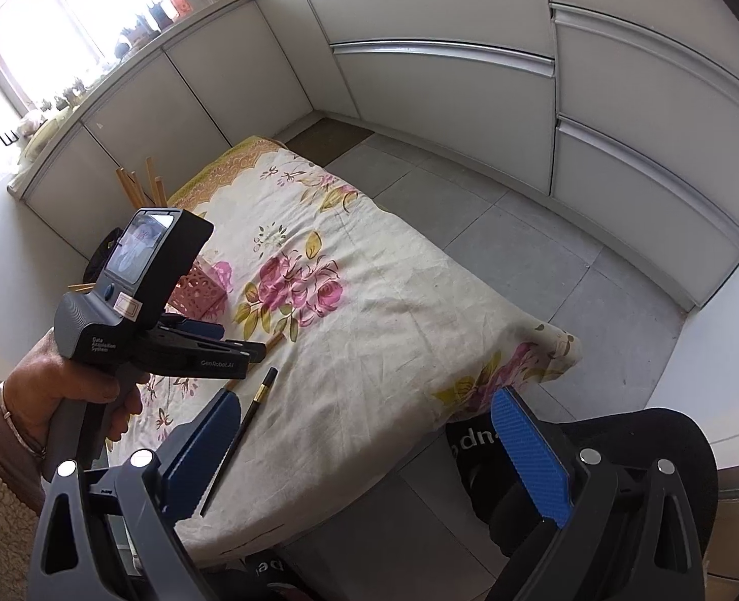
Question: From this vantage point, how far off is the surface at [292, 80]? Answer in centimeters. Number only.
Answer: 107.4

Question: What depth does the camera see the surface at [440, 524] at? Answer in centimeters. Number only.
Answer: 43.9

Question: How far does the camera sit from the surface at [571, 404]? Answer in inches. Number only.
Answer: 18.3

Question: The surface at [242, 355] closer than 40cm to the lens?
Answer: Yes.

